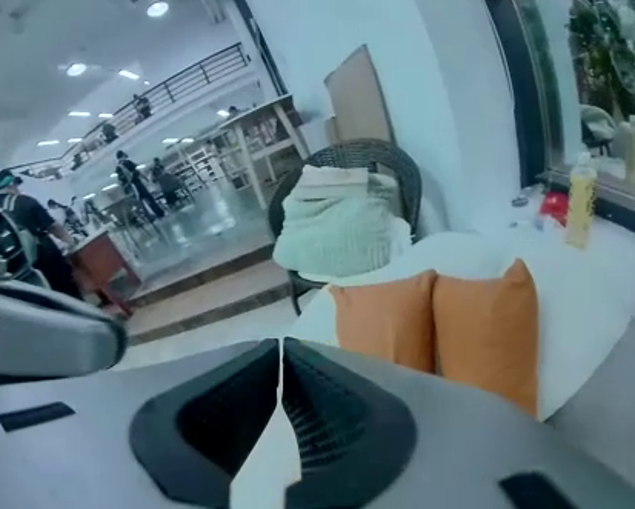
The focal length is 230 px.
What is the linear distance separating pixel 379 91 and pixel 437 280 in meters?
0.738

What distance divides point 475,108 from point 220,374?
74.4cm

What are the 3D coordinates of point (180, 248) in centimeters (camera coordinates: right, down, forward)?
(-127.8, -3.4, 194.1)

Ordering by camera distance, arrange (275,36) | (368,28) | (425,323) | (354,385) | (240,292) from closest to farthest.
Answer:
1. (354,385)
2. (425,323)
3. (368,28)
4. (240,292)
5. (275,36)

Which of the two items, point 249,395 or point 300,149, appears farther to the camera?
point 300,149

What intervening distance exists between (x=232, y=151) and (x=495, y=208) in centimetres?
317.1

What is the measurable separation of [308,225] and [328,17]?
94.7cm

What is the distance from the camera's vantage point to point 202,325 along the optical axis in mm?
1291

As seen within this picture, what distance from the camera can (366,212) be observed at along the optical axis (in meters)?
0.590

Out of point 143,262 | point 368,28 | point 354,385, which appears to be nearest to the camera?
point 354,385

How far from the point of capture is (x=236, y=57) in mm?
4577

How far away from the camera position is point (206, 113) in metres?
4.979

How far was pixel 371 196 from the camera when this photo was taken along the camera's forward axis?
2.198 ft

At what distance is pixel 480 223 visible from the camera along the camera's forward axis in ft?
2.053

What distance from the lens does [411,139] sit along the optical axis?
28.98 inches

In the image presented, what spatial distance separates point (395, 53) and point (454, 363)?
781 millimetres

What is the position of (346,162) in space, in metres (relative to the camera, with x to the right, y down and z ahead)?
(0.120, -0.353, 0.855)

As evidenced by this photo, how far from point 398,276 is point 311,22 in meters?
1.326

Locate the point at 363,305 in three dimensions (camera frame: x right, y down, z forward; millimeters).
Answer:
(82, 90, 412)

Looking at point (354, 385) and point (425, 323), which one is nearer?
point (354, 385)

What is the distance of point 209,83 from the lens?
4715 millimetres

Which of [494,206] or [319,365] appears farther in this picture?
[494,206]

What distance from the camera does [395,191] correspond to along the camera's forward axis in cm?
77.7
